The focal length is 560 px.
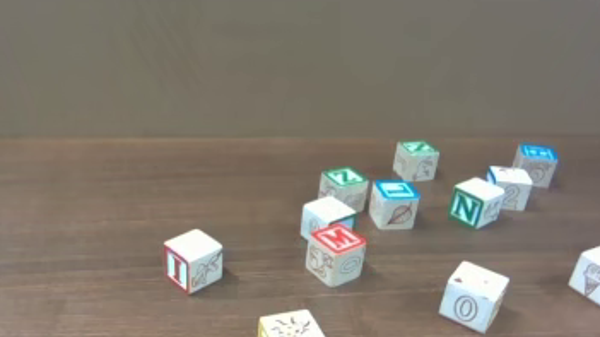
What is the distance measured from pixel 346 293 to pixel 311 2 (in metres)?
0.315

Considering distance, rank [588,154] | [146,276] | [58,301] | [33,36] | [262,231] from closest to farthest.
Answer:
[58,301] < [146,276] < [262,231] < [33,36] < [588,154]

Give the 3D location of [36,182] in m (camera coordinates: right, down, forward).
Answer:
(-0.251, 0.012, 0.498)

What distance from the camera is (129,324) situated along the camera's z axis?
13.49 inches

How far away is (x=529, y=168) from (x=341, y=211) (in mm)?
222

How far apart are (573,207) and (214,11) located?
384 millimetres

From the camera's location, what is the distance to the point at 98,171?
0.526 m

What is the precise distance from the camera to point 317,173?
562 mm

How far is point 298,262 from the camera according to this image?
42.4 cm

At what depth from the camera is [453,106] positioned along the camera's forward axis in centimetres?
66.2

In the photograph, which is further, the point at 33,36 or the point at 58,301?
the point at 33,36

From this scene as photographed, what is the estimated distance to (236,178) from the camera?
1.758ft

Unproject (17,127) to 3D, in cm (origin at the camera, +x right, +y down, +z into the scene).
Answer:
(-31.2, -4.6, 57.8)

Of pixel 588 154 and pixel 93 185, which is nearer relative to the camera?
pixel 93 185

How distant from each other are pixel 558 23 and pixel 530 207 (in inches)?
8.82

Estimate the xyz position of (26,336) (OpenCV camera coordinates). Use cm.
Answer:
(-17.2, 10.5, 32.2)

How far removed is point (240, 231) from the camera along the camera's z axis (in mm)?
455

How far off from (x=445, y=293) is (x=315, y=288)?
8.6 centimetres

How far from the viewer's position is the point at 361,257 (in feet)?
1.327

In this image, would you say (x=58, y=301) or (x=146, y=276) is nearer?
(x=58, y=301)

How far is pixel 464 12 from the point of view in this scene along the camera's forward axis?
61.4 centimetres

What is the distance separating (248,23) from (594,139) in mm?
418

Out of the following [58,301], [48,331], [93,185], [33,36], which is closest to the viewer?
[48,331]
